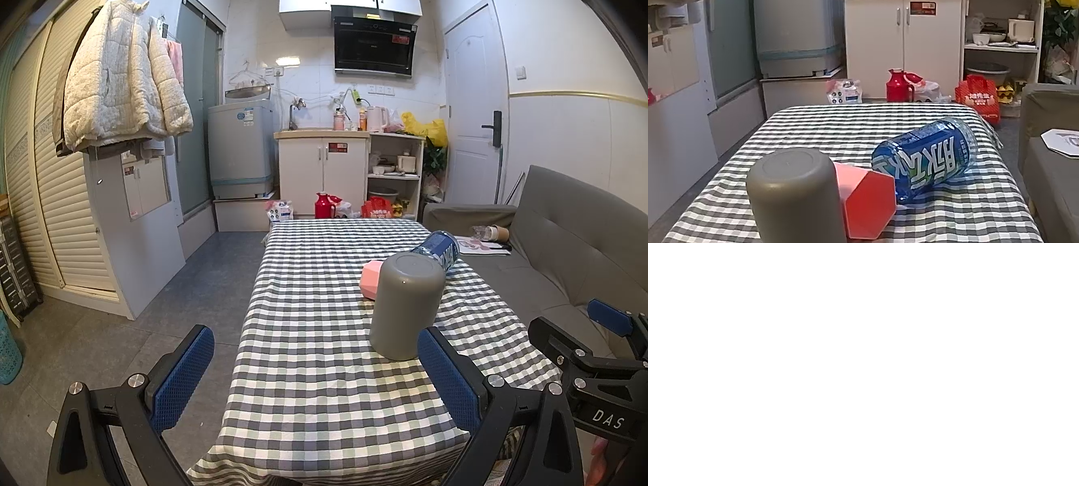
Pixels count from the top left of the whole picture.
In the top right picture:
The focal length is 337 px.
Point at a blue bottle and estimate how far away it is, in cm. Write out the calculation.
Position in the image: (925, 160)
Edges: (911, 130), (940, 184)
Span in the image = sqrt((940 - 911)^2 + (184 - 130)^2) = 61 px
True span ≈ 6.5 cm
Distance = focal length * true span / span in the image = 337 * 6.5 / 61 = 35.9 cm
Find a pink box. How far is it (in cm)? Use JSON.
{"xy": [866, 201], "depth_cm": 29.3}
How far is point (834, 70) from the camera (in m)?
2.028
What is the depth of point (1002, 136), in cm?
179.9
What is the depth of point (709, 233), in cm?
30.9
